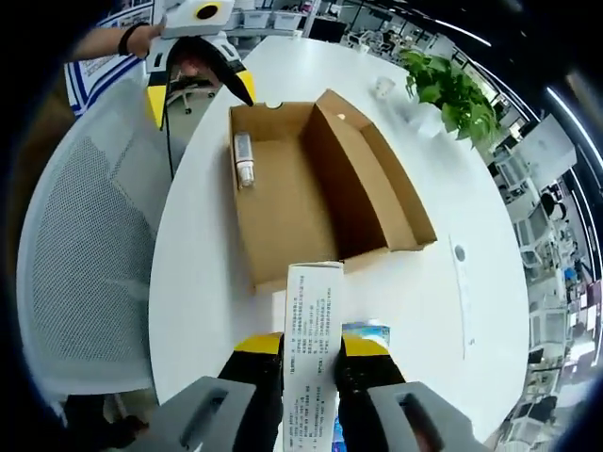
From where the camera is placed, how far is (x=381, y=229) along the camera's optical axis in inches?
8.84

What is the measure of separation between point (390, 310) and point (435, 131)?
0.616 m

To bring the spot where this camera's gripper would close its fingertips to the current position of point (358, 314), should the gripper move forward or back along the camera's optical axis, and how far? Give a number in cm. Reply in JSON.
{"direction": "forward", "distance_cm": 14.4}

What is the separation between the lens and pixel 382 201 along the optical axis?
26.9cm

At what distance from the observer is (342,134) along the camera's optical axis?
0.300 metres

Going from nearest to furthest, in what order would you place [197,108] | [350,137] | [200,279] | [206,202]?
[200,279] < [206,202] < [350,137] < [197,108]

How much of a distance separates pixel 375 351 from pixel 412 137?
2.067ft

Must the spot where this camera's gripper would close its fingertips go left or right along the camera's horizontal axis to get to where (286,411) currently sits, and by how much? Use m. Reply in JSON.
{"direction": "left", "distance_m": 0.024}

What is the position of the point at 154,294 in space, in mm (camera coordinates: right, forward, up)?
(-221, 209, -73)

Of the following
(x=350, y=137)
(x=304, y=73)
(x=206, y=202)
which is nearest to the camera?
(x=206, y=202)

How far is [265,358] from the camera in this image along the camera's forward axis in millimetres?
75

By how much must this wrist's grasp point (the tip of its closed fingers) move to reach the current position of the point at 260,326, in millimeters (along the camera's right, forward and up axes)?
(-77, 107, -52)

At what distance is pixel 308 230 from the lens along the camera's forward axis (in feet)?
0.974

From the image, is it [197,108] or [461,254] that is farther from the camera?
[197,108]

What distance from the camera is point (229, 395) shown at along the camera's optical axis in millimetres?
48

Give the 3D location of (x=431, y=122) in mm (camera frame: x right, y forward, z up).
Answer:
(387, 474, 388)

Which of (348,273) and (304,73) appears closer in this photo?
(348,273)

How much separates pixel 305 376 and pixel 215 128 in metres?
0.448

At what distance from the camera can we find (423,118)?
1.548 feet

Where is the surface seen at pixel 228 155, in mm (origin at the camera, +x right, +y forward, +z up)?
(-152, 317, 159)

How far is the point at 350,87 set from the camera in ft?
1.794

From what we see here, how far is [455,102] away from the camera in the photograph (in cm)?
34.4

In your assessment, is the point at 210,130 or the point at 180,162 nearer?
the point at 180,162

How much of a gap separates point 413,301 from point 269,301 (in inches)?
9.25

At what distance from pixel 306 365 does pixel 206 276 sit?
0.211 m

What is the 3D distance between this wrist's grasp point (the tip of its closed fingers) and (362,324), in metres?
0.152

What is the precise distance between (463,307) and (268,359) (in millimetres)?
437
